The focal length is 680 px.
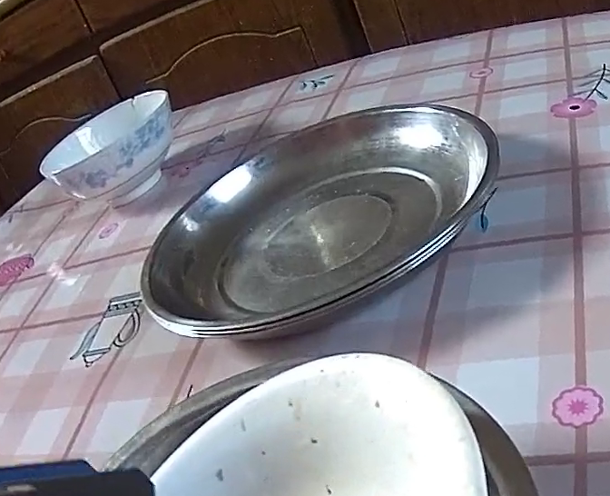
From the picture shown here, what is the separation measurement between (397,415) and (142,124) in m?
0.437

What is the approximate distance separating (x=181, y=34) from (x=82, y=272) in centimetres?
51.3

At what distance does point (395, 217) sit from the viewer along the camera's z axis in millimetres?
382

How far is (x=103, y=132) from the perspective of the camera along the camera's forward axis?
0.630 meters

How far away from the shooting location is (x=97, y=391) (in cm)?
38.1

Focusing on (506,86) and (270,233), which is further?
(506,86)

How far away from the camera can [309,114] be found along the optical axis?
586 millimetres

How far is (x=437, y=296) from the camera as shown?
315 mm

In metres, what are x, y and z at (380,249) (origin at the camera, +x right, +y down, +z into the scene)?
(0.040, 0.001, 0.360)

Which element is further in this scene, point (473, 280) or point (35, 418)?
point (35, 418)

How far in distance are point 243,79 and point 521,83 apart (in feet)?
1.735

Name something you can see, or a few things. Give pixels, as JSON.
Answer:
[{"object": "steel plate", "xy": [518, 471]}]

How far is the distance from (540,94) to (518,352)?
0.261 meters

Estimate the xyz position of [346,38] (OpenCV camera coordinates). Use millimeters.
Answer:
(44, -276, 861)

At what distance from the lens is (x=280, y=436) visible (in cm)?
18.6

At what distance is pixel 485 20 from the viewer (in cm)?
77.1

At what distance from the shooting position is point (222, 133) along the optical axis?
2.080 ft

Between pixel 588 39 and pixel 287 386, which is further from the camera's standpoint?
pixel 588 39
